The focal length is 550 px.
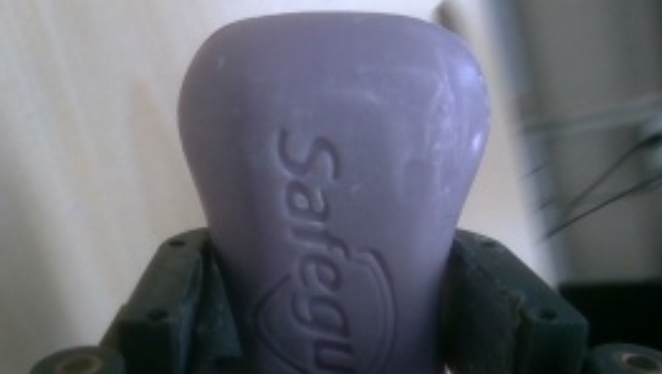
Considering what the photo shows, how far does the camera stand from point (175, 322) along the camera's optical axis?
6.5 centimetres

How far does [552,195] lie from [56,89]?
180.2cm

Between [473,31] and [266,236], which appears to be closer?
[266,236]

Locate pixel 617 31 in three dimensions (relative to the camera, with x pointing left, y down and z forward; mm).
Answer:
(-761, -411, 1584)

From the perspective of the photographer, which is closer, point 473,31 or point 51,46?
point 51,46

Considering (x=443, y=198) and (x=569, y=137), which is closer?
(x=443, y=198)

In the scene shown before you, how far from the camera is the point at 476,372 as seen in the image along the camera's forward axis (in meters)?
0.082

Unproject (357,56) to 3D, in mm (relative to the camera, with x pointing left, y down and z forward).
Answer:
(-3, -17, 76)

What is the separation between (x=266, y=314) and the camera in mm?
80

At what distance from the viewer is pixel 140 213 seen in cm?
16.7

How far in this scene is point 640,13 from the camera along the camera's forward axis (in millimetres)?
1544

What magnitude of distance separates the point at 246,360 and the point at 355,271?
22mm

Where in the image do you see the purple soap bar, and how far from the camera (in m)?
[329, 256], 0.078 m

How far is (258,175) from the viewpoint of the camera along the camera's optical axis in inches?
2.96

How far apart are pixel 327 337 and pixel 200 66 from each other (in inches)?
1.68

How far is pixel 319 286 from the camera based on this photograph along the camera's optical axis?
0.079m

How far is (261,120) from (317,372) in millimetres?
38

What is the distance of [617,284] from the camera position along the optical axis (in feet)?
4.501
